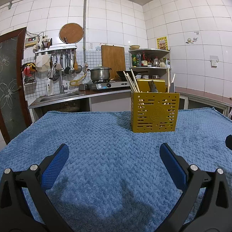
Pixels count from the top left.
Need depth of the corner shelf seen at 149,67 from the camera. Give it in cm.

Its depth is about 162.9 cm.

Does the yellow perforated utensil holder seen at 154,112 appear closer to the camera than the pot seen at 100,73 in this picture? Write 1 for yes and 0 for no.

1

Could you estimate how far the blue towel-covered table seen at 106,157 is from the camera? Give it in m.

0.244 m, roughly.

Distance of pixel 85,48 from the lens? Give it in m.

Pixel 85,48 sits about 1.361 m away.

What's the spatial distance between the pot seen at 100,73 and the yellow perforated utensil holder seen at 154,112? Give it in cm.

Estimated: 106.0 cm.

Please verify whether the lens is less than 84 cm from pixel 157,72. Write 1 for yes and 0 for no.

0

